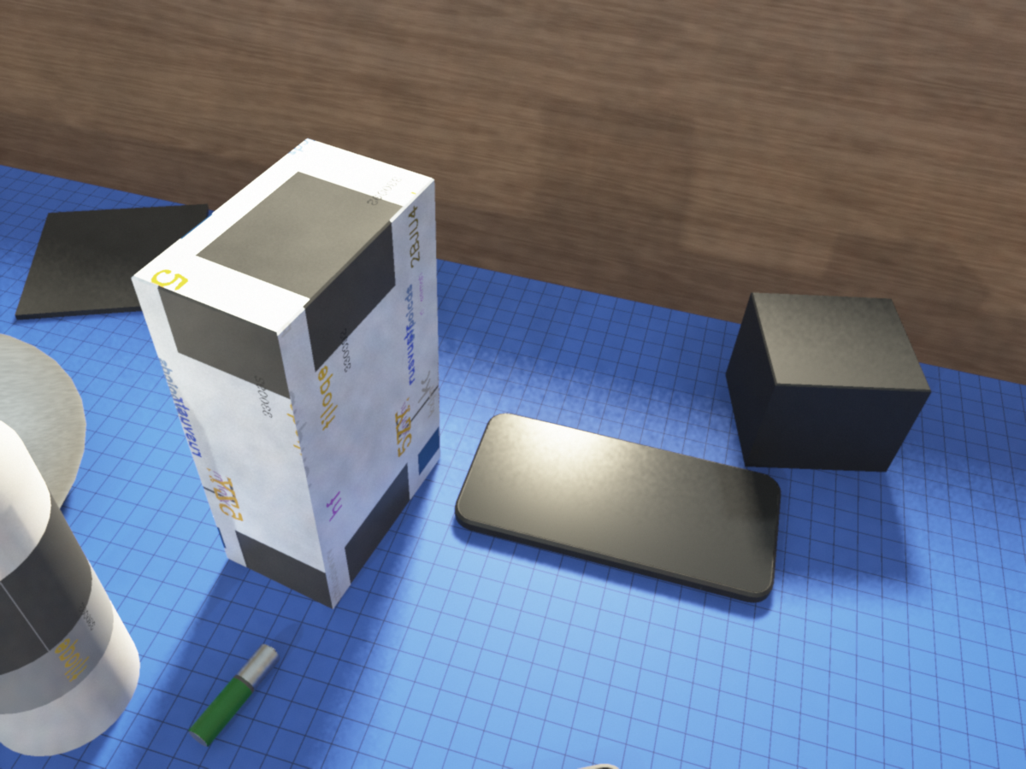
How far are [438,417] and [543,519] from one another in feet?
0.238

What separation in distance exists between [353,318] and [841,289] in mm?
523

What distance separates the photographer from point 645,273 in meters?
0.768

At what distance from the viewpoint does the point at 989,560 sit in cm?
43.6

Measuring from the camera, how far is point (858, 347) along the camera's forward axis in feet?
1.459

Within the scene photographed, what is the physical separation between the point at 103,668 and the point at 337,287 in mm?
179

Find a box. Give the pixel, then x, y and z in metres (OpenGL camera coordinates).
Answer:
(305,361), at (-0.070, 0.008, -0.300)

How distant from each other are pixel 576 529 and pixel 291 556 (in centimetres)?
13.5

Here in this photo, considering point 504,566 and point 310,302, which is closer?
point 310,302

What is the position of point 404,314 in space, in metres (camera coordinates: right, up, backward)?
(-0.044, 0.028, -0.361)

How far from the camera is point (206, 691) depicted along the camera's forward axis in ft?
1.224

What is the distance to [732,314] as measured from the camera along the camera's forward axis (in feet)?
2.538

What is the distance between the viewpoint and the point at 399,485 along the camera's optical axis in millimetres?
424

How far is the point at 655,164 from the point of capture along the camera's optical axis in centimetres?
69.2

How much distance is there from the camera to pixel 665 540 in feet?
1.398

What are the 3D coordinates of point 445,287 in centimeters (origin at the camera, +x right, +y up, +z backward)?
(-4.3, 6.2, -56.1)

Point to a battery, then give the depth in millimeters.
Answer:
(234, 695), 362 millimeters

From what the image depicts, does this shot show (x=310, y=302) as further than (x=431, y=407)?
No

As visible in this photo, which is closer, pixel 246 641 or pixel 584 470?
pixel 246 641
